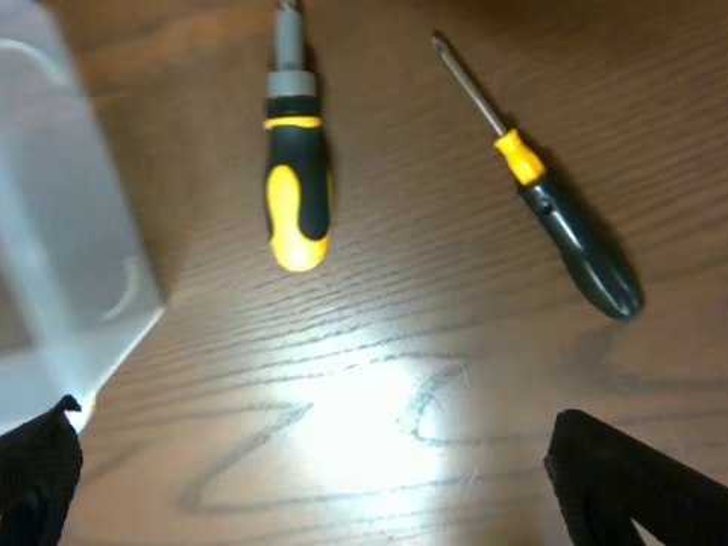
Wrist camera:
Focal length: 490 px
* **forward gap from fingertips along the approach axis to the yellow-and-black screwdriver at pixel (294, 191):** 13 cm
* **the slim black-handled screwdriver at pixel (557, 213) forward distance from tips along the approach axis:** 13 cm
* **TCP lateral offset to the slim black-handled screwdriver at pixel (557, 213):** 10 cm to the right
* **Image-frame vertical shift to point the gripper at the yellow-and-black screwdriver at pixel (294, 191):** up
